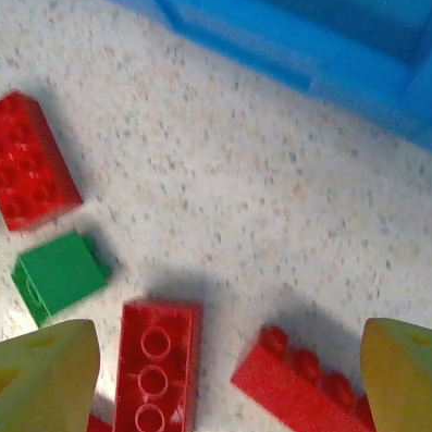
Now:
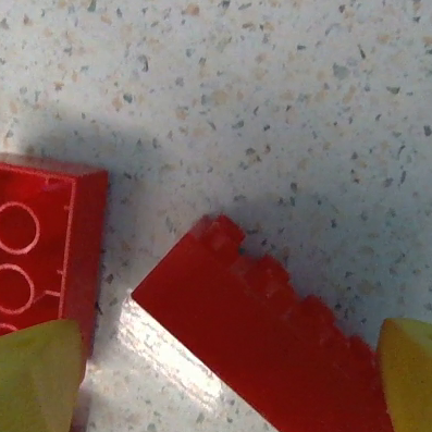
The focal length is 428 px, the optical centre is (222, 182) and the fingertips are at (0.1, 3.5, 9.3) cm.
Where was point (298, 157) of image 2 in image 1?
[314, 285]
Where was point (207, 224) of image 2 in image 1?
[264, 332]
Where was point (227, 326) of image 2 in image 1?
[286, 393]
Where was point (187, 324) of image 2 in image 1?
[263, 393]
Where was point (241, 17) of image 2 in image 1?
[271, 207]
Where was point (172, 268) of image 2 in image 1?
[248, 361]
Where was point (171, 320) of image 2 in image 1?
[254, 391]
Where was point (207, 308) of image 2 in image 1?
[273, 382]
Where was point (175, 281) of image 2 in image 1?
[254, 368]
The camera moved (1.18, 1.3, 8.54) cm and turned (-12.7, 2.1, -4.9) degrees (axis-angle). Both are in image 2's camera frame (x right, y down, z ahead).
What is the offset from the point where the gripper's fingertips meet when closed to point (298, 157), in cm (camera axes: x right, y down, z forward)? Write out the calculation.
Match in image 1: (314, 285)
Lens distortion: small
With the camera's turn undone = (314, 285) rotated by (12.7, -2.1, 4.9) degrees = (290, 194)
Shift in y = 194 - 157 = 37 px
Pixels from centre = 194 - 182 = 12 px
Depth = (focal length * move down - pixels from centre * move ahead) / shift = (428 * 1.3 - 12 * 8.54) / 37 = (556.4 - 102.48) / 37 = 453.92 / 37 = 12.3 cm
Right of the camera = (x - centre x) * depth / focal length = (298 - 222) * 12.3 / 428 = 2.2 cm
Down from the camera = (y - centre y) * depth / focal length = (157 - 182) * 12.3 / 428 = -0.7 cm
Offset = (right, down, depth) - fingertips = (2.2, -0.7, 12.3) - (0.1, 3.5, 9.3) = (2.1, -4.2, 3.0) cm
Between the fingers? no
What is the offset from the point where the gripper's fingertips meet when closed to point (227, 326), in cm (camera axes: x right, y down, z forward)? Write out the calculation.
Match in image 1: (286, 393)
Lens distortion: small
With the camera's turn undone = (286, 393) rotated by (12.7, -2.1, 4.9) degrees = (253, 288)
Shift in y = 288 - 326 = -38 px
Pixels from centre = 288 - 182 = 106 px
Depth = (focal length * move down - pixels from centre * move ahead) / shift = (428 * 1.3 - 106 * 8.54) / (-38) = (556.4 - 905.24) / (-38) = -348.84 / (-38) = 9.2 cm
Right of the camera = (x - centre x) * depth / focal length = (227 - 222) * 9.2 / 428 = 0.1 cm
Down from the camera = (y - centre y) * depth / focal length = (326 - 182) * 9.2 / 428 = 3.1 cm
Offset = (right, down, depth) - fingertips = (0.1, 3.1, 9.2) - (0.1, 3.5, 9.3) = (0.0, -0.4, -0.1) cm
Between the fingers? yes
